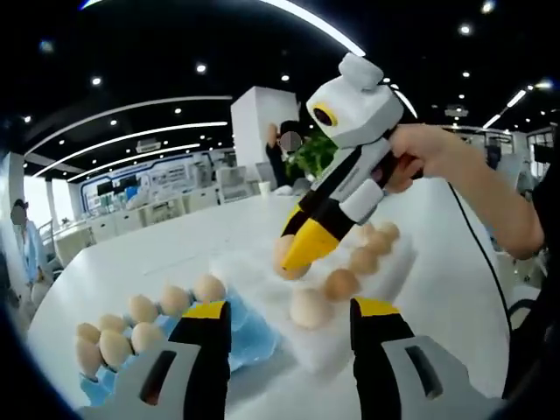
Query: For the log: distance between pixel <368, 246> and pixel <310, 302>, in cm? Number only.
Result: 12.7
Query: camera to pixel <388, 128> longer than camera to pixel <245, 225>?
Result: no
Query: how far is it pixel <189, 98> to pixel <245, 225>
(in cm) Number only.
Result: 392.1
